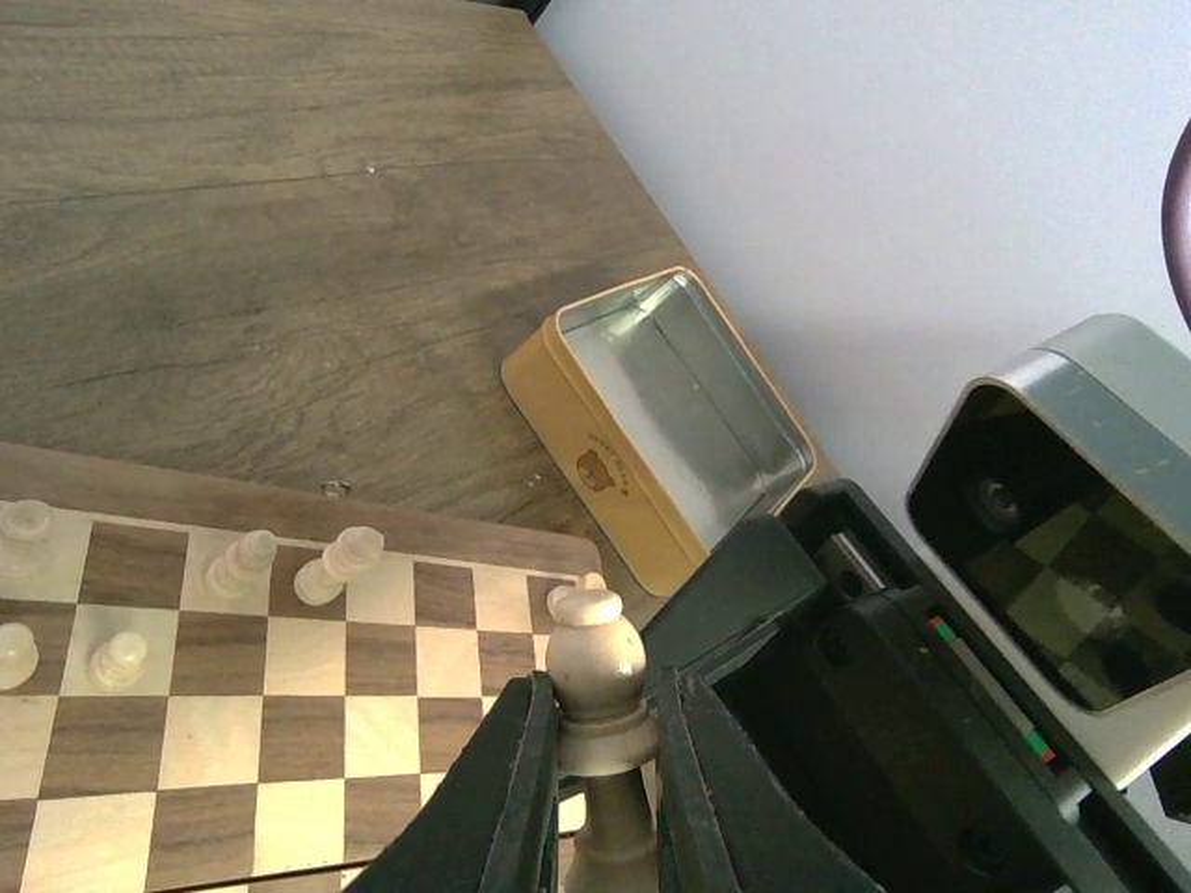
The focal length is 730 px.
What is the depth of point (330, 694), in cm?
27.9
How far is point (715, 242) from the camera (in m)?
0.732
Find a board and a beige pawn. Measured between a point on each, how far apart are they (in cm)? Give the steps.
Board: pixel (287, 730), depth ≈ 26.3 cm
Beige pawn: pixel (358, 549), depth ≈ 25.8 cm
Difference in the image plane ≈ 7.2 cm
Depth difference = 26.3 - 25.8 = 0.5 cm
Straight-line distance = √(difference in the image plane² + depth difference²) = √(7.2² + 0.5²) = 7.2 cm
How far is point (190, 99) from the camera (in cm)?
39.7
